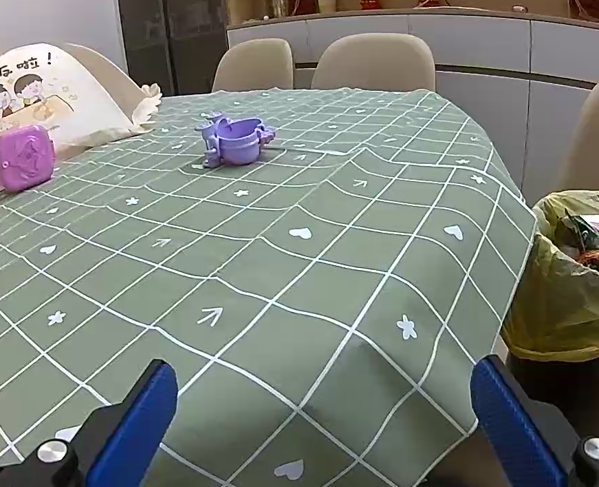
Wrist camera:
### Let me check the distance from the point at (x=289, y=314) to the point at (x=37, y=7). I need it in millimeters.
Just about 2348 mm.

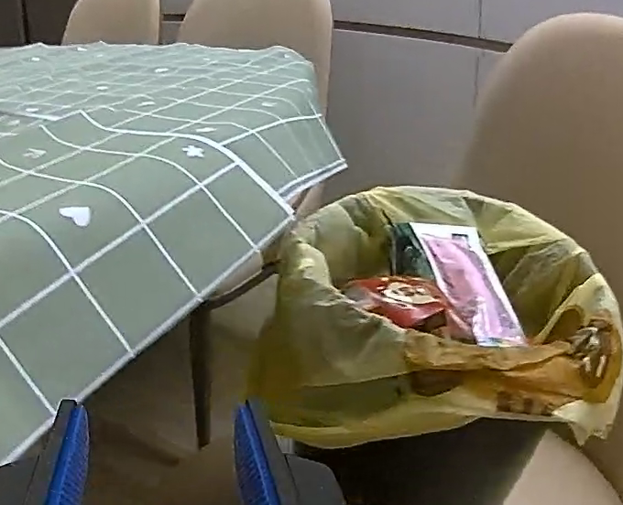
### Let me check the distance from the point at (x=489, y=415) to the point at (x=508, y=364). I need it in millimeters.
Just about 26 mm.

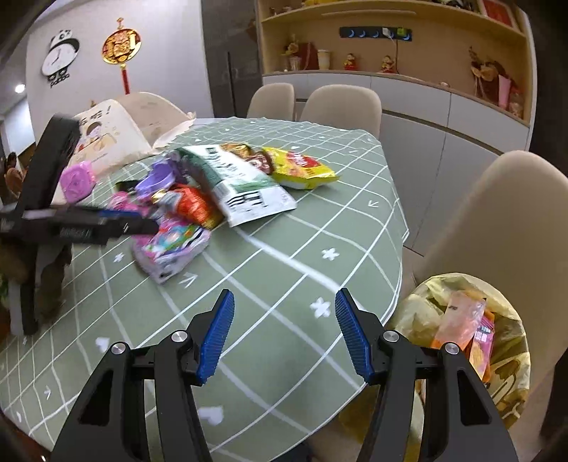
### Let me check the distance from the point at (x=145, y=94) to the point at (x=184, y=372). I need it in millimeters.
Just about 950 mm.

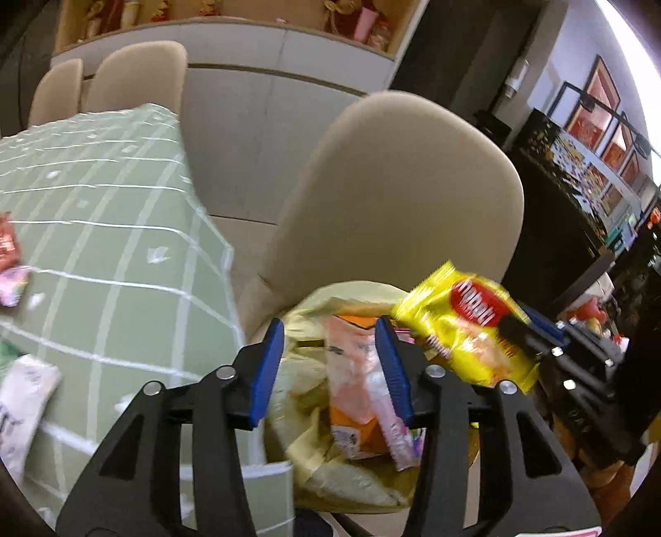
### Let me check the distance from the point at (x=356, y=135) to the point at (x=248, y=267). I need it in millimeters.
Just about 923 mm.

